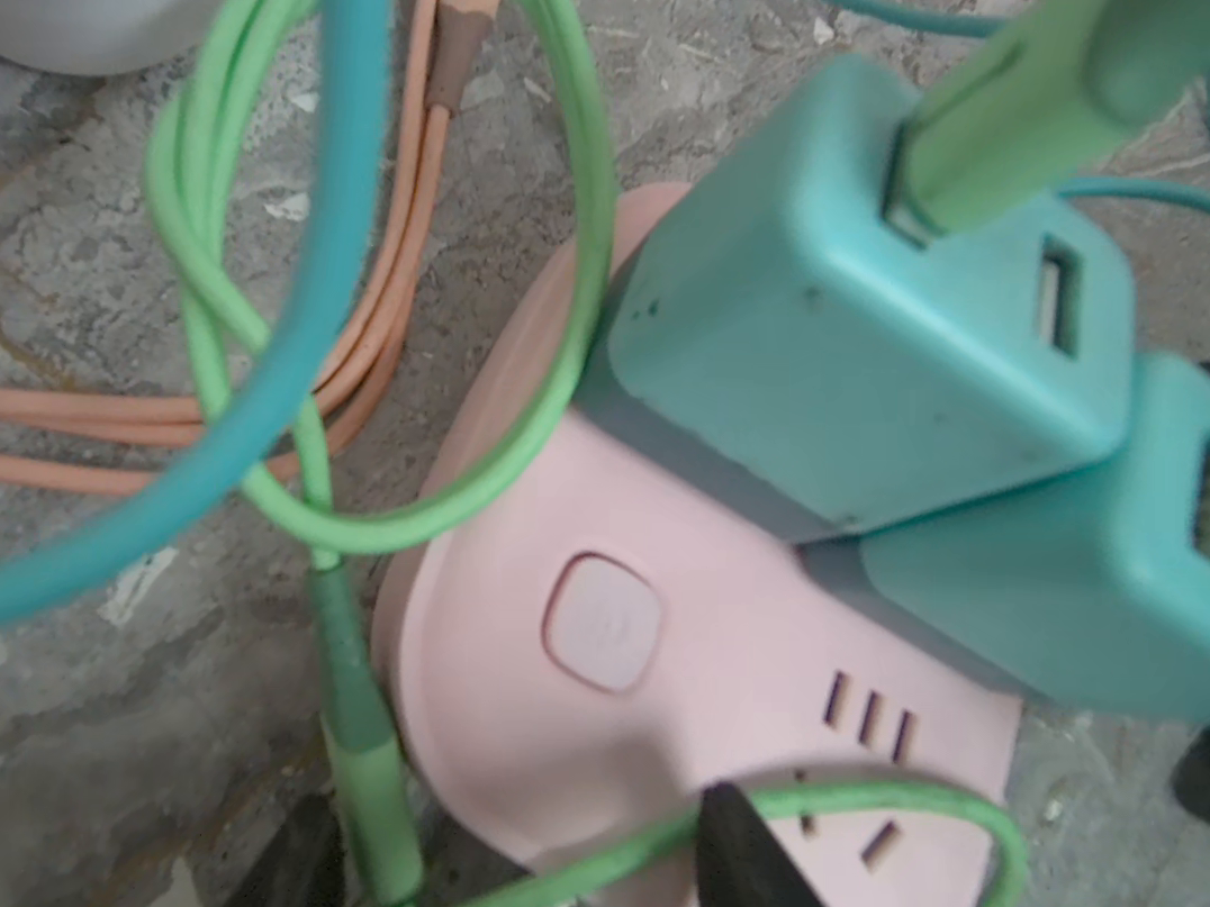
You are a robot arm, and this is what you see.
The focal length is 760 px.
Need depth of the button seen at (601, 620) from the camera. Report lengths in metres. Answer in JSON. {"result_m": 0.099}
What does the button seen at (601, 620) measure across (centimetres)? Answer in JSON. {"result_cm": 1.5}
